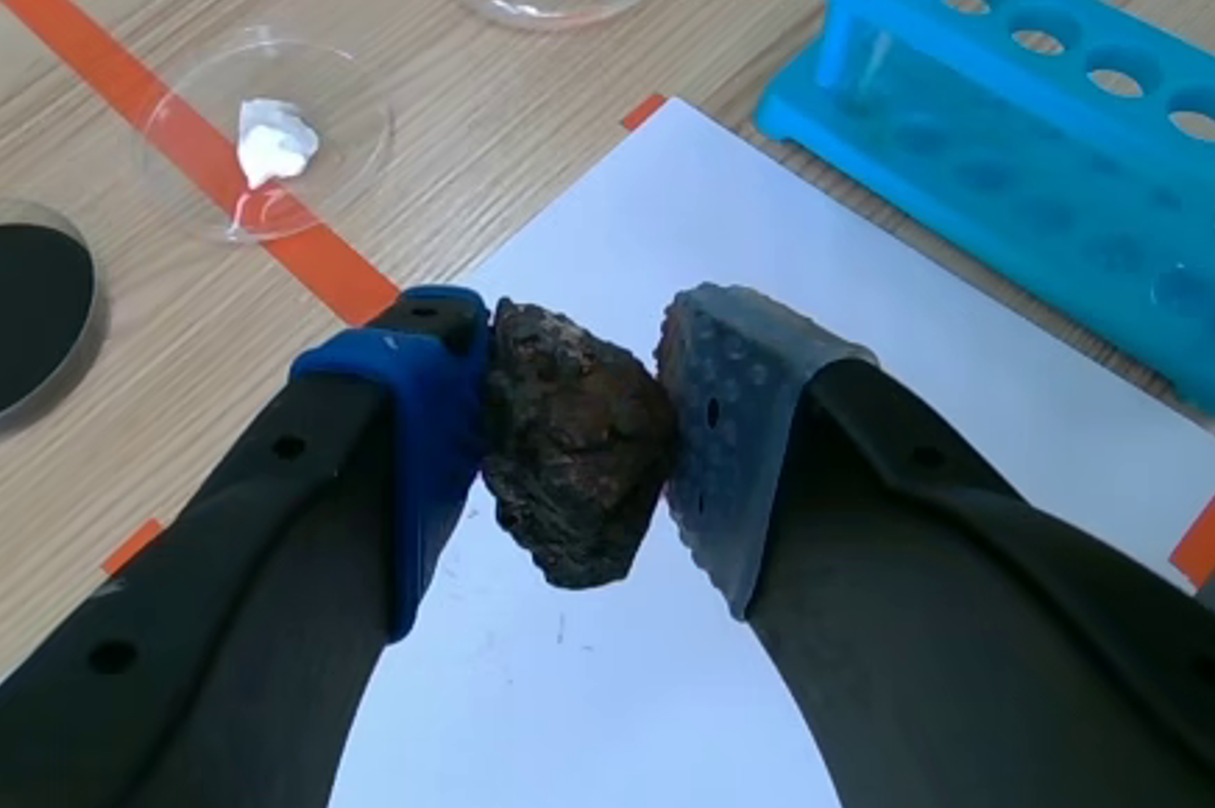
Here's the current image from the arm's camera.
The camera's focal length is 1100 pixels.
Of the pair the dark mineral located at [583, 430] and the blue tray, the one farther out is the blue tray.
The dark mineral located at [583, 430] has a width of 24 mm.
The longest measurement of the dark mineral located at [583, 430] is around 35 mm.
